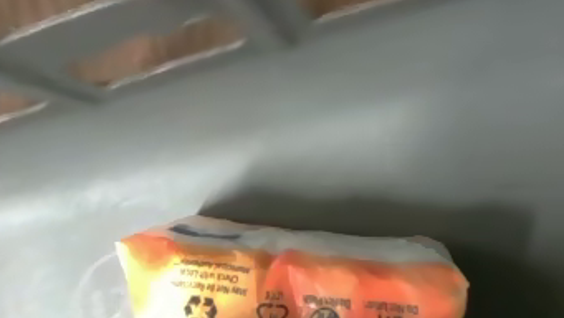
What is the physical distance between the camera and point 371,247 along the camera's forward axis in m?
0.073

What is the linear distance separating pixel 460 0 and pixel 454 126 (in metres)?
0.021

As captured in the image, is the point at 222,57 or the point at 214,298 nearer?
the point at 214,298

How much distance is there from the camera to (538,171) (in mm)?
90

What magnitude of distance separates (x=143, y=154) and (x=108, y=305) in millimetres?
32

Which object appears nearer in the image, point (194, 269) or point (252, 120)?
point (194, 269)

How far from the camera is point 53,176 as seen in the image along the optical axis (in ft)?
0.360

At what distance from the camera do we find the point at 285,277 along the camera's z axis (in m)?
0.066

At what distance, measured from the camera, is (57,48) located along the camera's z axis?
0.071 m

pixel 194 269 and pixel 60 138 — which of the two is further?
pixel 60 138

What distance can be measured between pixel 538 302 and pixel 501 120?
1.24 inches

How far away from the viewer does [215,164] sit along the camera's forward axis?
103 millimetres

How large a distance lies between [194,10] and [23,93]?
0.034 meters

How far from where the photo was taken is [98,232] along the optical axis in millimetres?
110

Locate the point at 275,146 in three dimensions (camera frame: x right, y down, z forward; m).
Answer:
(-0.001, -0.002, 0.100)

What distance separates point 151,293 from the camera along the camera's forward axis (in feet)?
0.223

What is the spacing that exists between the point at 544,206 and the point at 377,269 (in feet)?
0.134

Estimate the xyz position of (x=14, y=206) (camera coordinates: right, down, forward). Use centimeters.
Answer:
(-5.7, 1.0, 11.4)

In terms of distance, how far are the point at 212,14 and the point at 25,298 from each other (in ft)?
0.264

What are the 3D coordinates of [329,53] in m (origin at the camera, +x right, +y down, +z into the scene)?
(0.008, -0.018, 0.093)

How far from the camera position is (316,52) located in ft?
0.307
